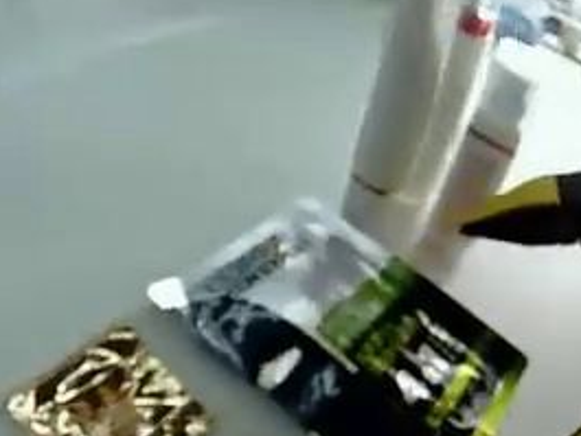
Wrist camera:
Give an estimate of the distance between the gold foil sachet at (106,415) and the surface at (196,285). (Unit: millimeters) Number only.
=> 75
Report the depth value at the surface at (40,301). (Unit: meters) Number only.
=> 0.191
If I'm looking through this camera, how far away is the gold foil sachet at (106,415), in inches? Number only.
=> 6.1
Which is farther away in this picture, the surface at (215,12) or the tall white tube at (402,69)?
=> surface at (215,12)
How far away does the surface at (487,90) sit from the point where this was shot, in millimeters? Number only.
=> 202
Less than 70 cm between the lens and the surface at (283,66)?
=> Yes.
